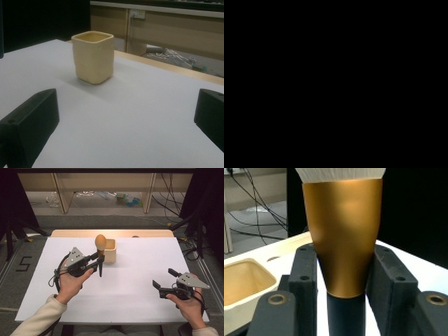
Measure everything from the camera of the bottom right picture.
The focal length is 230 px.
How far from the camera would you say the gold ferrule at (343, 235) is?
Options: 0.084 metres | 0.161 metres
0.084 metres
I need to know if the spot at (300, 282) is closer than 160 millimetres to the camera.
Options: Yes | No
Yes
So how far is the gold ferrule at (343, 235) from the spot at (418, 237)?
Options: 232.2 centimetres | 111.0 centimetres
111.0 centimetres
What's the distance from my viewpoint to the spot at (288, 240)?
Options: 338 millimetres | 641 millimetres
641 millimetres
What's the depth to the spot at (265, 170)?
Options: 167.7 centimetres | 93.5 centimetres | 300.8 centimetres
167.7 centimetres
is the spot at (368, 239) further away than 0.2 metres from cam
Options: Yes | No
No
